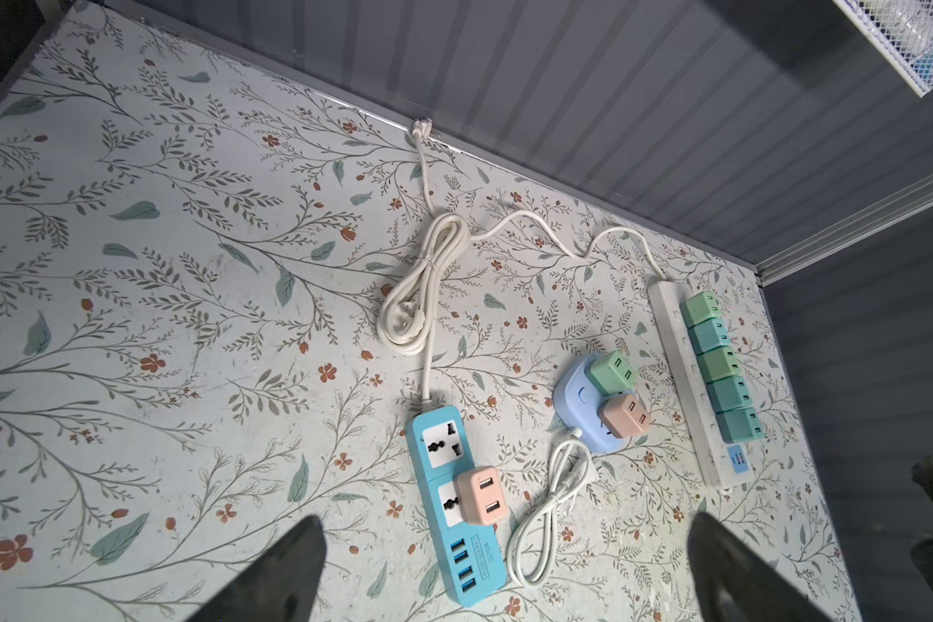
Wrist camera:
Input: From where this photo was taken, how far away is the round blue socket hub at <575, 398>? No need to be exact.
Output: 44 cm.
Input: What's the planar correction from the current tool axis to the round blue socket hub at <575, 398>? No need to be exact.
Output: Right: 9 cm, down: 18 cm.
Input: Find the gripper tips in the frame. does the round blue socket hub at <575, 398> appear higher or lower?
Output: Higher.
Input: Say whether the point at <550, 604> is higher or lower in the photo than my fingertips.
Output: Lower.
